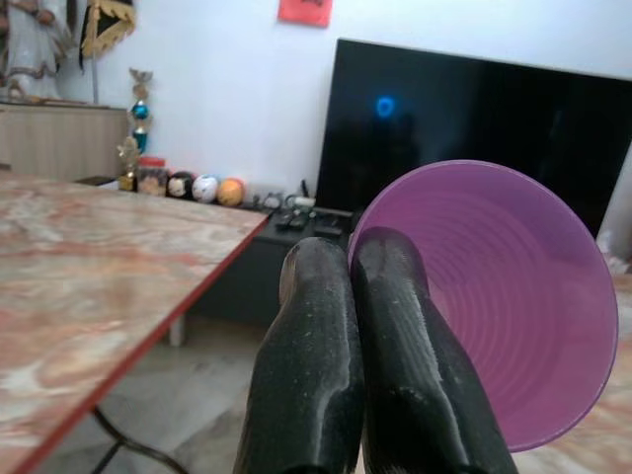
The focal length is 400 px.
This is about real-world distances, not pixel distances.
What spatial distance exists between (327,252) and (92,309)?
503mm

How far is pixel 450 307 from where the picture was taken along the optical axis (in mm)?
149

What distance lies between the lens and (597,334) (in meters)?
0.106

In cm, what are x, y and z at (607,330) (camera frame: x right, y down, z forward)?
(7.6, 2.4, 10.4)

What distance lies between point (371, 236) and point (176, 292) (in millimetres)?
517

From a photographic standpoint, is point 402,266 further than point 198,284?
No

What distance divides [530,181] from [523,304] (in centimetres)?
4.4

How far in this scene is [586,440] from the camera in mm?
372

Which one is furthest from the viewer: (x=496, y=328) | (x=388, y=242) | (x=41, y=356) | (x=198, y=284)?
(x=198, y=284)

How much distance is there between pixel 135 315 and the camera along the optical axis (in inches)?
19.40

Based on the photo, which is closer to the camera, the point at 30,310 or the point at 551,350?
the point at 551,350

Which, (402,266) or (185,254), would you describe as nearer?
(402,266)

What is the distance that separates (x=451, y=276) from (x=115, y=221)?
829 mm

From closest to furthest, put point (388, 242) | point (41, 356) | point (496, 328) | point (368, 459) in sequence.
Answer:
point (368, 459) < point (388, 242) < point (496, 328) < point (41, 356)

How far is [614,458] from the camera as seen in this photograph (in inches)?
14.00

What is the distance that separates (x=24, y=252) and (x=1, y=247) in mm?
48

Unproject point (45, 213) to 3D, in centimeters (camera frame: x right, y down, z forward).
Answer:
(-56.5, -4.9, 82.7)

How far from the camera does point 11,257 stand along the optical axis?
2.007ft

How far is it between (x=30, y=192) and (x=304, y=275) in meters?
1.114

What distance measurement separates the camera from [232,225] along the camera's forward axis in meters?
0.898

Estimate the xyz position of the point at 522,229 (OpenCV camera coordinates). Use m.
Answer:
(0.063, -0.002, 0.122)

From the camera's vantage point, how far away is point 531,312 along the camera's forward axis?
0.126 metres

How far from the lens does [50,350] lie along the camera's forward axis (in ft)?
1.361
